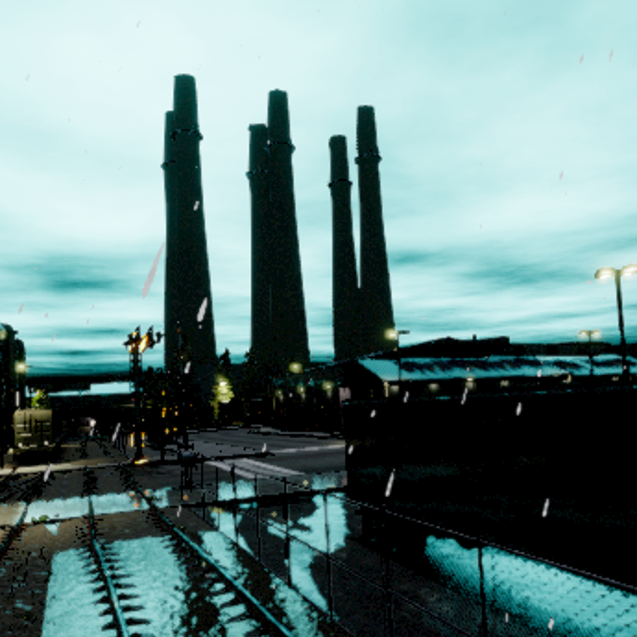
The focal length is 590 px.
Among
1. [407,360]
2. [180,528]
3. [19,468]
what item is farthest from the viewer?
[407,360]

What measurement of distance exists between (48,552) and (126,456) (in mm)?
33417

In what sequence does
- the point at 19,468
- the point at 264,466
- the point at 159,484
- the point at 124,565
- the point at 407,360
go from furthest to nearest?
the point at 407,360 → the point at 19,468 → the point at 264,466 → the point at 159,484 → the point at 124,565

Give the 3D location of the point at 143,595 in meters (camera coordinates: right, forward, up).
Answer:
(-3.33, 10.83, -5.34)

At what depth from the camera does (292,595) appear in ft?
34.8

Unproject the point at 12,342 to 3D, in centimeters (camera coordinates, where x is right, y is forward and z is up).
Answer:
(-4118, 8029, -396)

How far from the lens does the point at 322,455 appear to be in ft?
139

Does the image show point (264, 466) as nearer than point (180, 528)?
No

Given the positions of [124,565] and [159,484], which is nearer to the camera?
[124,565]

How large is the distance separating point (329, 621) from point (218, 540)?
6.97m

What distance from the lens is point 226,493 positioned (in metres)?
23.7

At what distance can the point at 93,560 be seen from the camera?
13.4m

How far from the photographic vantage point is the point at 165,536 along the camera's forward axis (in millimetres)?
16032

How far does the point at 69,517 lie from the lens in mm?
20056

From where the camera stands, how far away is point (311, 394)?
75.7 meters

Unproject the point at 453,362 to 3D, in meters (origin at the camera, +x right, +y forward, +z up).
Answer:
(15.16, 65.92, -5.53)

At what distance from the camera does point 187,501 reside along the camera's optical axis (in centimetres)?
2228

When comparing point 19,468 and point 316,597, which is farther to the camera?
point 19,468

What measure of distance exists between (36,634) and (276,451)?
39.4 m

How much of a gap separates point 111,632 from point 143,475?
27.4 m

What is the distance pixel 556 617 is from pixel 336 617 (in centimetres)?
386

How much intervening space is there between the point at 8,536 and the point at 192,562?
6.69 metres

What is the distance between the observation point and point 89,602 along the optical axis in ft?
34.8
